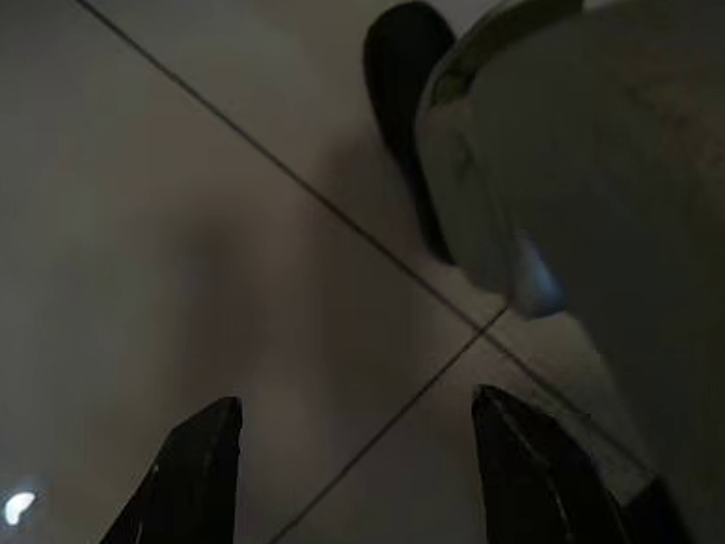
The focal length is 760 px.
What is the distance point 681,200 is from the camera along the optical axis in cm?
10.4

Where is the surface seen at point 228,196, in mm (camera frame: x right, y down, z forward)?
(-101, -56, 583)

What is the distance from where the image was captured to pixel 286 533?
0.669 meters

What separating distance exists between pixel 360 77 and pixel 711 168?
49.8 cm

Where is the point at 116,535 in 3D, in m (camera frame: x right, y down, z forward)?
(-0.027, 0.029, 0.080)

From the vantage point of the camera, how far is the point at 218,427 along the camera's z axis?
9.8 centimetres

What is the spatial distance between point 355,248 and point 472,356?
0.134m

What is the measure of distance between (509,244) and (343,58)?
396 mm

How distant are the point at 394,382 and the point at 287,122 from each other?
228 millimetres

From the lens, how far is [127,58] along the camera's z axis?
55.3 cm

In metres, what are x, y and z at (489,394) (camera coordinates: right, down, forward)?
(0.019, 0.018, 0.114)

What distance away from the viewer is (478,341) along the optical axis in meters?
0.633

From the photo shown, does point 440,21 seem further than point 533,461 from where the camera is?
Yes

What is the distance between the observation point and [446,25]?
0.572 m

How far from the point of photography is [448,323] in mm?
627

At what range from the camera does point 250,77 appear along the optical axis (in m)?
0.570

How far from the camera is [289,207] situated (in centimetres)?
59.1

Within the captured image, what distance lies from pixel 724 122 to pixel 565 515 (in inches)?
2.19
